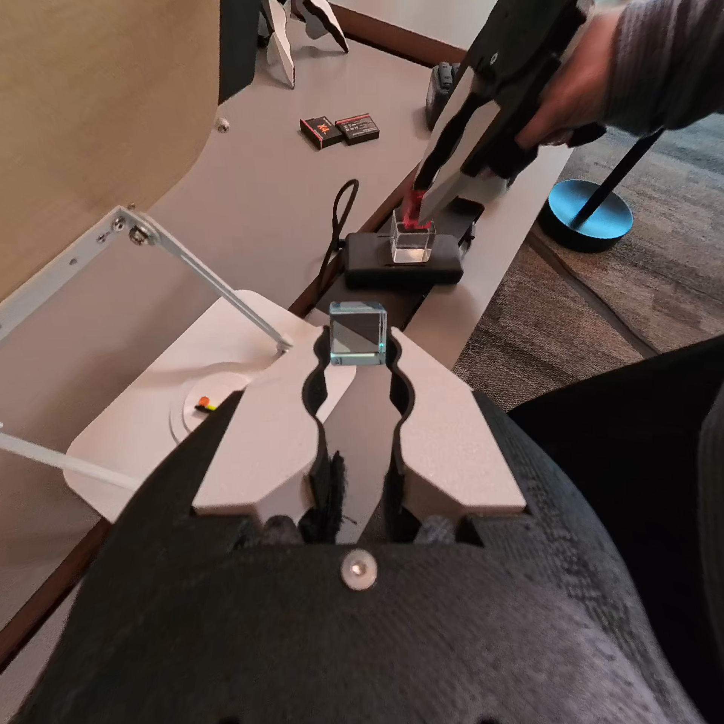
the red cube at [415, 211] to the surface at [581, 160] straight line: 197 cm
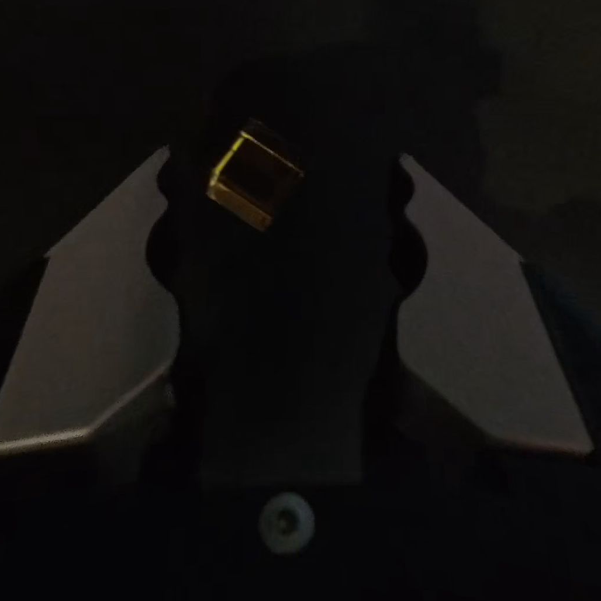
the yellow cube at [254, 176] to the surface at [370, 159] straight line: 6 cm
